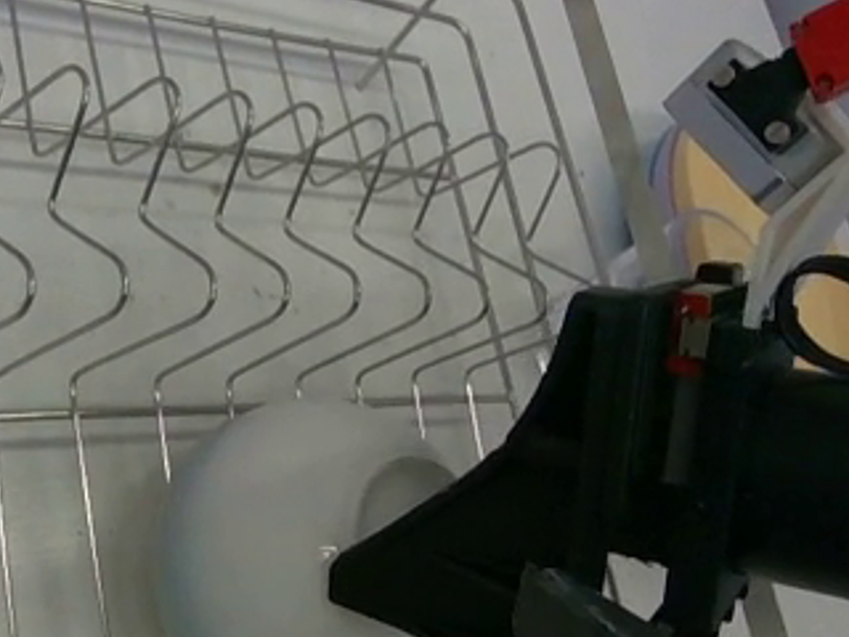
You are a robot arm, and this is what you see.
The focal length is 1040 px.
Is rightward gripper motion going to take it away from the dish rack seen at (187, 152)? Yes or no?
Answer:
yes
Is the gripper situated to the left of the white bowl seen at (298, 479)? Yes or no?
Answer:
yes
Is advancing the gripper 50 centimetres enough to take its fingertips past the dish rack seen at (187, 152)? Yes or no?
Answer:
yes
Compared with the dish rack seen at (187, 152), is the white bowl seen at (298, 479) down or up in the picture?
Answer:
down
